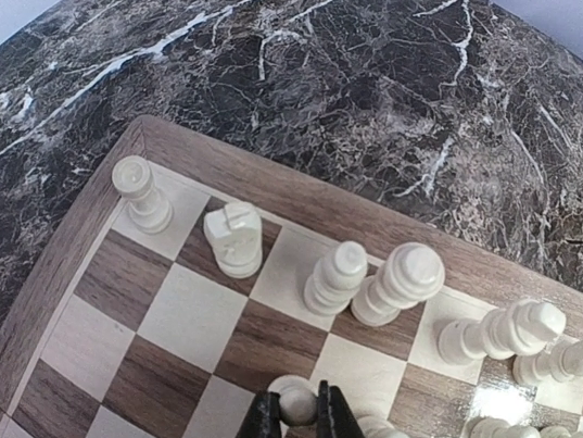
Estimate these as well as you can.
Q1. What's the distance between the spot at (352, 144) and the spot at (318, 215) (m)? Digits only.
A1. 0.072

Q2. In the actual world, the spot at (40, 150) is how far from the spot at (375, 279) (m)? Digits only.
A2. 0.196

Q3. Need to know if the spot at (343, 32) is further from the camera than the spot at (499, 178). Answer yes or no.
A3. Yes.

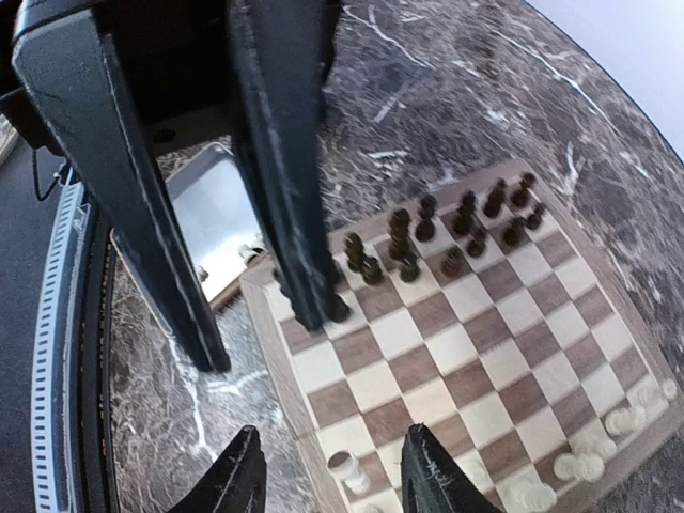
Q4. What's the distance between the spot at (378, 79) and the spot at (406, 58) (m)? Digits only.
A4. 0.064

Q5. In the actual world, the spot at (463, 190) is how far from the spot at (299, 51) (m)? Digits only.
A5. 0.273

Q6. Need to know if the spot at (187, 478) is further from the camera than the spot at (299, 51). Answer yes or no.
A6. Yes.

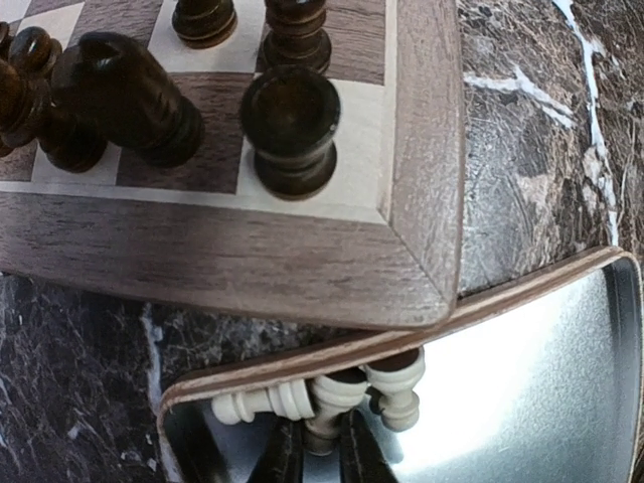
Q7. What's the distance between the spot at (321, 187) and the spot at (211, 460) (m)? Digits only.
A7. 0.090

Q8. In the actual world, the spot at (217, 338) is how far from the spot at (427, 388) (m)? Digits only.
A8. 0.064

